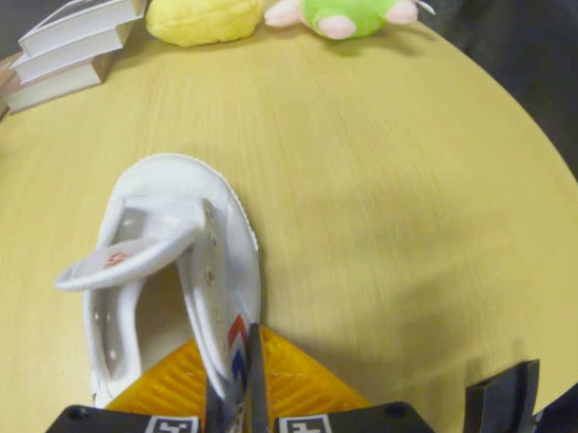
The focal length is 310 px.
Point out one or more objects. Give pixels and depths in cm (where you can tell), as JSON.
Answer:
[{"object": "yellow plush toy", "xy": [206, 9], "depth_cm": 29.4}, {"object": "white canvas high-top shoe", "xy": [172, 242]}, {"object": "pale wooden tabletop", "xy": [387, 175], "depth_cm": 23.9}]

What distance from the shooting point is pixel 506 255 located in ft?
0.65

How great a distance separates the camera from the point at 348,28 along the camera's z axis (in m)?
0.30

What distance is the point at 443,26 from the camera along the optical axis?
0.58 m

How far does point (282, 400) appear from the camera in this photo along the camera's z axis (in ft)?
0.30

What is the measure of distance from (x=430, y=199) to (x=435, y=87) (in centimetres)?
19.3

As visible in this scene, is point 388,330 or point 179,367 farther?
point 388,330

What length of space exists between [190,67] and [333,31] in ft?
0.60

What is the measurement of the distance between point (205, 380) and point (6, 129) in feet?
1.47

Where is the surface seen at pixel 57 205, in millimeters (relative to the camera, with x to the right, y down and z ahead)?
(-202, -12, 221)

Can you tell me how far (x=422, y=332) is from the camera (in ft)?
0.57

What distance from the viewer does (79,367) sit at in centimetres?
15.3

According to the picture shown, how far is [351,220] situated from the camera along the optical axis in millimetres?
217

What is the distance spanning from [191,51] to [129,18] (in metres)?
0.11

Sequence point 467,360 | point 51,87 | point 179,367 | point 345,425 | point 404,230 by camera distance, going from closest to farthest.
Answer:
point 345,425, point 179,367, point 467,360, point 404,230, point 51,87

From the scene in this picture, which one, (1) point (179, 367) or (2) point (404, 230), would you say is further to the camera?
(2) point (404, 230)

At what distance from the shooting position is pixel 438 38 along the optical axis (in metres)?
0.40

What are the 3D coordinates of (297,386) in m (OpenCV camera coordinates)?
(0.006, 0.073, 0.101)
